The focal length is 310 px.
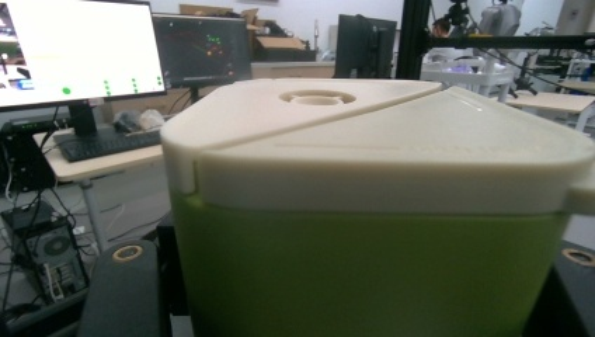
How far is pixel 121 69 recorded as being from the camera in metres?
1.16

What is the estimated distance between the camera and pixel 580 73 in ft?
16.35

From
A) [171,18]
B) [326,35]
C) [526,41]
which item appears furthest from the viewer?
[326,35]

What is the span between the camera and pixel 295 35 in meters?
3.17

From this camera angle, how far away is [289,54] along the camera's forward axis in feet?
9.26

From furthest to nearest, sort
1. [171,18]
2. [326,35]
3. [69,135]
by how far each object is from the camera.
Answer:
[326,35]
[171,18]
[69,135]

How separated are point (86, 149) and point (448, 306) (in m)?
1.26

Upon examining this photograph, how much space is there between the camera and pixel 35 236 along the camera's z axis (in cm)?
111.2

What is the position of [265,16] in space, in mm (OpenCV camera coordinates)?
(-311, -1489, 2955)

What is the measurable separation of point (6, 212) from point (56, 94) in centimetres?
59.7

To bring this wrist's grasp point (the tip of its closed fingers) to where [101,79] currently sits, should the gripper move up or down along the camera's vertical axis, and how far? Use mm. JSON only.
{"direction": "up", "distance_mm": 342}

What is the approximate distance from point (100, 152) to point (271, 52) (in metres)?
1.98

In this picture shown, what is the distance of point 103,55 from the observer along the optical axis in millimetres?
1111

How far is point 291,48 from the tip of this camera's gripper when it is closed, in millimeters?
2917

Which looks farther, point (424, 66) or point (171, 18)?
point (424, 66)

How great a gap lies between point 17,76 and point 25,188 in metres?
1.56

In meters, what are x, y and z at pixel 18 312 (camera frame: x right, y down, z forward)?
(-1.073, 0.551, 1.169)

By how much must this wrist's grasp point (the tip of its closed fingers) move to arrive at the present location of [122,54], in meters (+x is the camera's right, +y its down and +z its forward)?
(-0.674, -0.445, 1.036)

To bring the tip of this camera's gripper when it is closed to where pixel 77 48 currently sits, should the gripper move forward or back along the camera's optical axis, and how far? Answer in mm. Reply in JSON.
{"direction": "forward", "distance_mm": 946}

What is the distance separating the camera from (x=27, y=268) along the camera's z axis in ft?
3.72

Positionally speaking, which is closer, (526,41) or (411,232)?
(411,232)

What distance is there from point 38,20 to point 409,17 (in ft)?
4.30

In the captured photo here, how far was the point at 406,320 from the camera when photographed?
6.1cm

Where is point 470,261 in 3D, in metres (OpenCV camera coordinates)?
(0.032, 0.017, 0.056)

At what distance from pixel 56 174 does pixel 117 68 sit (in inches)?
18.63

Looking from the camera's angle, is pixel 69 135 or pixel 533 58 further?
pixel 533 58

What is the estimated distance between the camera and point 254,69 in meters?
2.51
